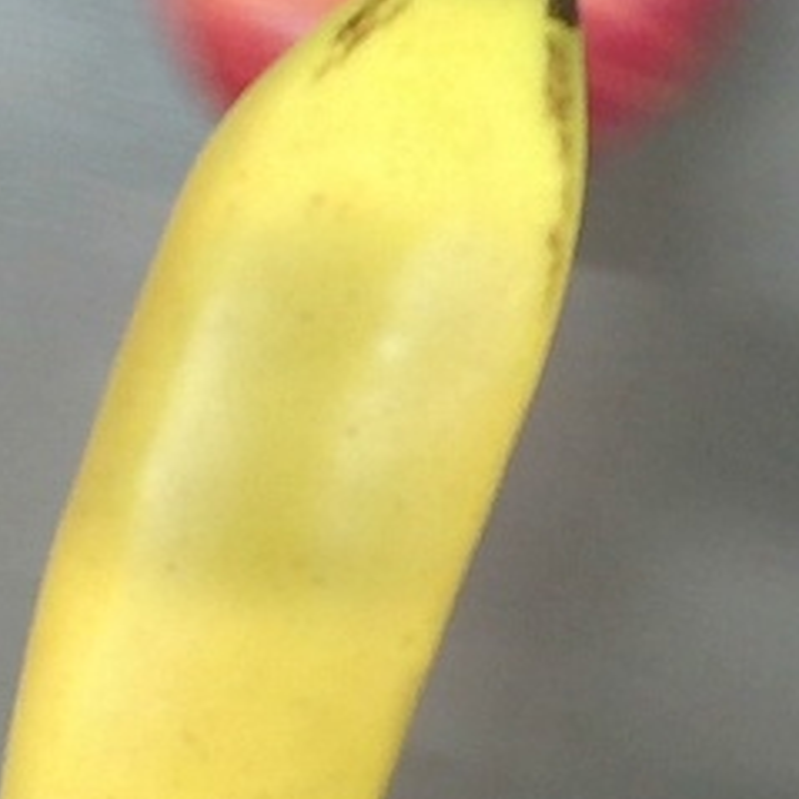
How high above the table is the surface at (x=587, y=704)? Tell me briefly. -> The surface at (x=587, y=704) is 0.0 cm above the table.
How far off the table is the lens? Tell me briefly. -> The lens's height over the table is 21.6 cm.
